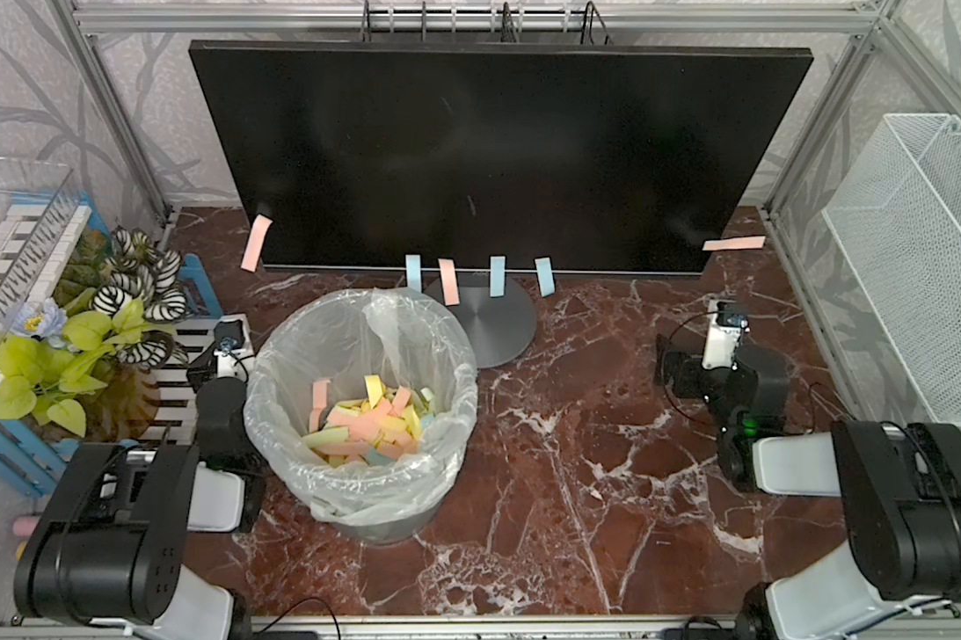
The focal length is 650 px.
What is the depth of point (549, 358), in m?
1.03
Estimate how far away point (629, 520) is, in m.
0.87
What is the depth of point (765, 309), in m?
1.10
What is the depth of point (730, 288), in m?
1.12
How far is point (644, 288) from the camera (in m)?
1.11
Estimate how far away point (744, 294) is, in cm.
110.6
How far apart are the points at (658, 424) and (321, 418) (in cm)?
49.0
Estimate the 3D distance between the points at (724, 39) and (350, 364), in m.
0.77
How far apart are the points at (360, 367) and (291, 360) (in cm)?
12.4
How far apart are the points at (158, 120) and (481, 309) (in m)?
0.65
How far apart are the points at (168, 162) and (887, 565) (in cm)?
117.0
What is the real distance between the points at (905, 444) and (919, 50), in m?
0.64
